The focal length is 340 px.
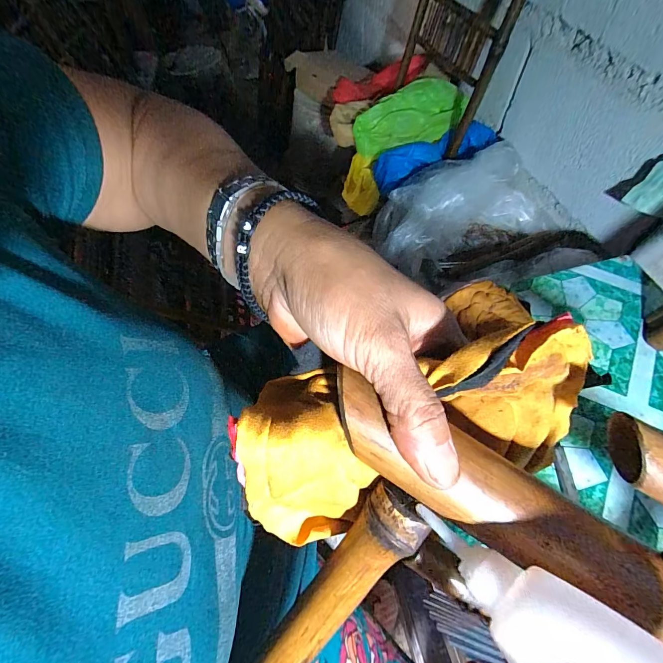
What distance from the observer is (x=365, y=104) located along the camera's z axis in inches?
33.47

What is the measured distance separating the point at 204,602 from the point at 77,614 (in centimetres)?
6.3

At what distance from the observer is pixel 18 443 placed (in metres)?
0.132

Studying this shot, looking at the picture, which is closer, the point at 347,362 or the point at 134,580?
the point at 347,362

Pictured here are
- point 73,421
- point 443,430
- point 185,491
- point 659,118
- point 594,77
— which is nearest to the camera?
point 443,430

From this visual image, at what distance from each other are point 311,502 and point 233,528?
0.084 m

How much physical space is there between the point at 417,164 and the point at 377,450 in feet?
2.465

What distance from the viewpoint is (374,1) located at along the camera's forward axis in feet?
3.733

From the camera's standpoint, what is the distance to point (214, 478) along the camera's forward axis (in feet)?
0.683

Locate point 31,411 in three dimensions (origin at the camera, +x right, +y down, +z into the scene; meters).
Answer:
(-0.123, 0.033, 0.139)

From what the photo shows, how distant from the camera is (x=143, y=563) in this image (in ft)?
0.526

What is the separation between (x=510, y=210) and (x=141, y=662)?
0.800m

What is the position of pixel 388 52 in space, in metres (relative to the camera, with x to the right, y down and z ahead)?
(0.197, -0.971, 1.178)

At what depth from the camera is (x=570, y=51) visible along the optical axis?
22.61 inches

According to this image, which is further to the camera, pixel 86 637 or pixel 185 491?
pixel 185 491

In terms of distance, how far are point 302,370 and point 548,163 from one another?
752 millimetres

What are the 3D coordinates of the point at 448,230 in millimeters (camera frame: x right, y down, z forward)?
(221, -191, 640)

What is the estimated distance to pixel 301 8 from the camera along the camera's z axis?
64.65 inches

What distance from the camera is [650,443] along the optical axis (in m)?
0.123

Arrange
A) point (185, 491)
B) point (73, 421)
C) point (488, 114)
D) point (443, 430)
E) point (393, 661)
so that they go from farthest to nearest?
point (488, 114)
point (393, 661)
point (185, 491)
point (73, 421)
point (443, 430)

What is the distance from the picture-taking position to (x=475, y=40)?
0.641 meters

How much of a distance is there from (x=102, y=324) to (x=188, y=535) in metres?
0.122

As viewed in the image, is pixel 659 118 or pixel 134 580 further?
pixel 659 118
